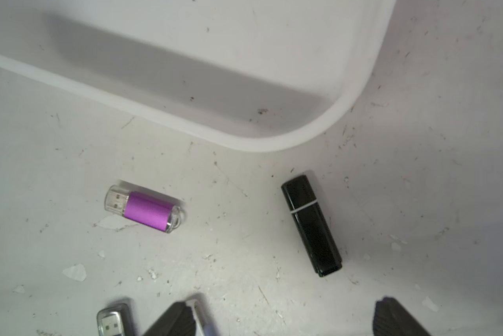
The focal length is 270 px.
**Before I do anything, I need to know how wide the black capped drive at x=311, y=224 is. No need to be exact.**
Width-wise, the black capped drive at x=311, y=224 comes in at 18 mm.

**What's the range from the camera to the black capped drive at x=311, y=224? No need to be exact.**
The black capped drive at x=311, y=224 lies at roughly 162 mm from the camera.

